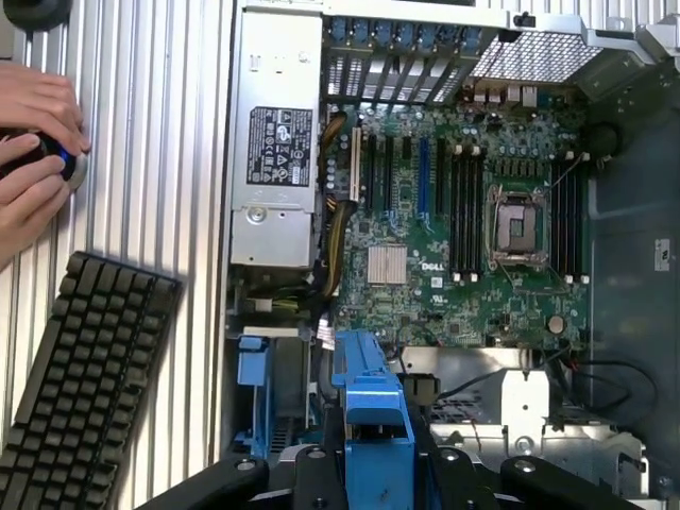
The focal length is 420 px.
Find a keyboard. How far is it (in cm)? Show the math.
Location: (62, 461)
Edges: (30, 375), (139, 411)
Size in the image = sqrt((139 - 30)^2 + (411 - 375)^2) = 115 px
True size ≈ 12.2 cm
Distance from the camera = focal length * true size / size in the image = 420 * 12.2 / 115 = 44.6 cm
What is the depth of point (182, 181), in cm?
49.8
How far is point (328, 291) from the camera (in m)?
0.410
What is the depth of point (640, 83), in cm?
40.7
